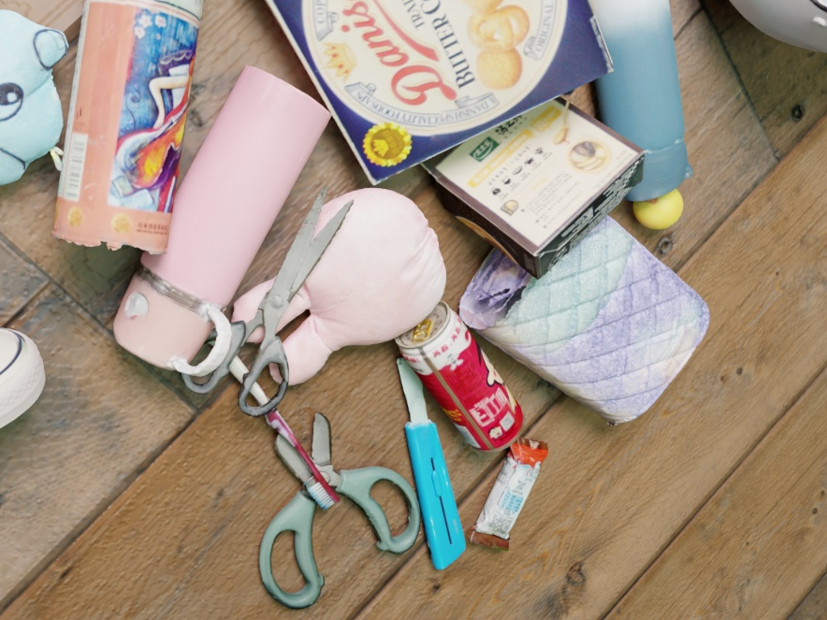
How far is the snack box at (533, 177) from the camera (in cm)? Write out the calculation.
Edge pixels: (469, 228), (590, 115)
Physical span across the line of sight ~ 12.3 cm
Span in the image = sqrt((590 - 469)**2 + (228 - 115)**2) = 166 px
Focal length ~ 860 px
Depth = focal length * physical span / span in the image = 860 * 12.3 / 166 = 63.7 cm
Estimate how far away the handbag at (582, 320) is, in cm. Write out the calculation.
Edge pixels: (491, 251), (672, 380)
Physical span across the line of sight ~ 18.5 cm
Span in the image = sqrt((672 - 491)**2 + (380 - 251)**2) = 222 px
Depth = focal length * physical span / span in the image = 860 * 18.5 / 222 = 71.7 cm
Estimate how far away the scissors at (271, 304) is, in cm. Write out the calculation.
Edge pixels: (352, 200), (204, 393)
Physical span across the line of sight ~ 16.6 cm
Span in the image = sqrt((352 - 204)**2 + (393 - 200)**2) = 243 px
Depth = focal length * physical span / span in the image = 860 * 16.6 / 243 = 58.7 cm
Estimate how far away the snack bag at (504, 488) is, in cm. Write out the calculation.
Edge pixels: (530, 439), (486, 546)
Physical span across the line of sight ~ 10.3 cm
Span in the image = sqrt((530 - 486)**2 + (546 - 439)**2) = 116 px
Depth = focal length * physical span / span in the image = 860 * 10.3 / 116 = 76.4 cm
